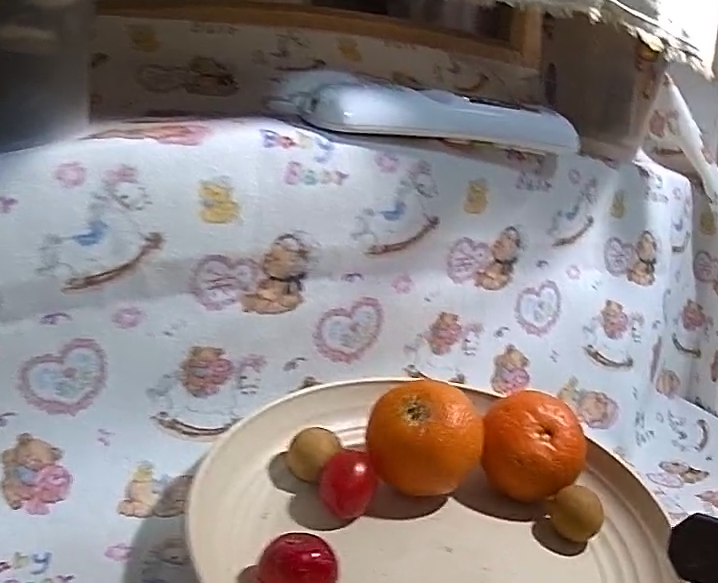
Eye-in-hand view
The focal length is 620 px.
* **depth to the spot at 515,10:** 0.48 m
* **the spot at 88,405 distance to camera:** 0.23 m
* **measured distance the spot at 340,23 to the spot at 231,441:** 0.29 m
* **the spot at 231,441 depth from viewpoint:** 0.24 m
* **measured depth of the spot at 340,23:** 0.39 m
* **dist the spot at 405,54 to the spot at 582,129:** 0.13 m
